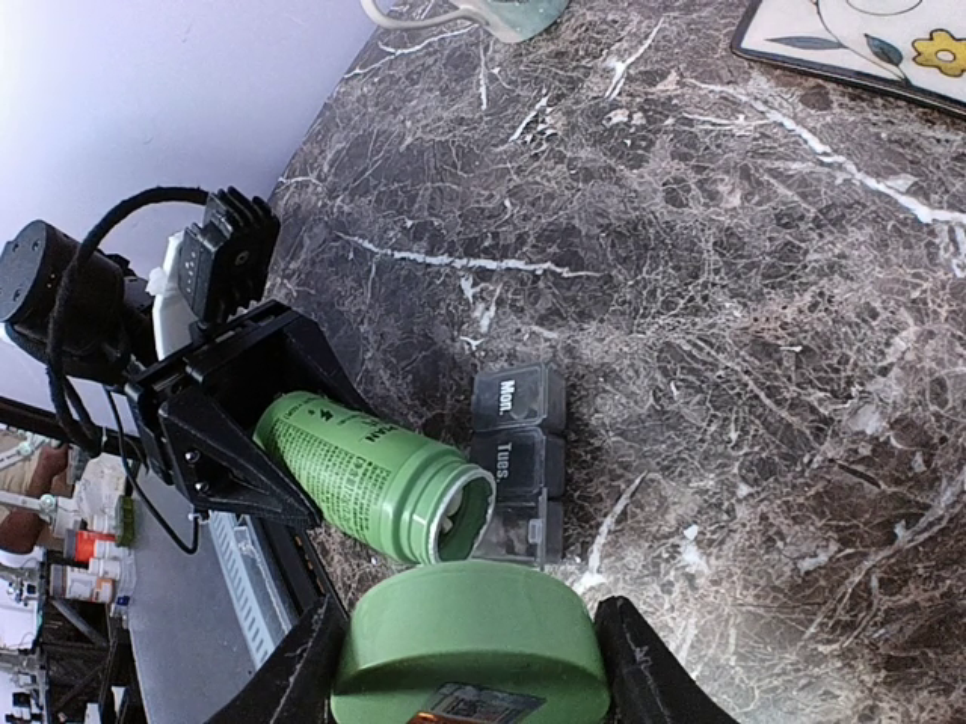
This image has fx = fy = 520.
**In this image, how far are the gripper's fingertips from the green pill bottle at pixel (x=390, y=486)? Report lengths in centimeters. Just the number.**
8.8

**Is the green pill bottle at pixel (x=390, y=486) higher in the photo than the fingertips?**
yes

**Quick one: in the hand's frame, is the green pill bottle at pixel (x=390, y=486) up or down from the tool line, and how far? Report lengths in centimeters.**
down: 2.8

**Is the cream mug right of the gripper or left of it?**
right

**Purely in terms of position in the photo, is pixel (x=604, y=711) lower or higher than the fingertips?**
lower

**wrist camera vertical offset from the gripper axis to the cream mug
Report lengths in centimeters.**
up: 17.5

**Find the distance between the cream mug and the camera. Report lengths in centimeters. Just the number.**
32.3

